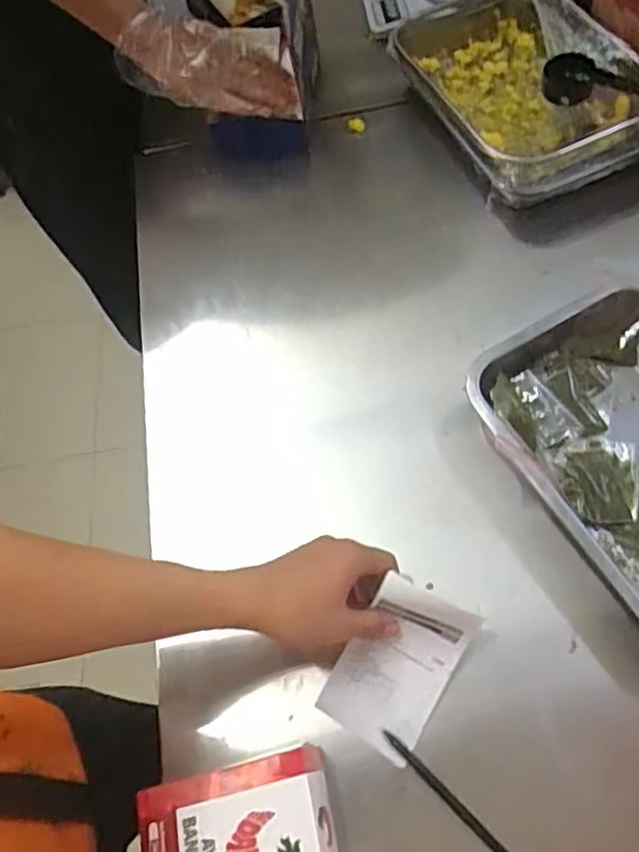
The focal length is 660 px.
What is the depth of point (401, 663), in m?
0.470
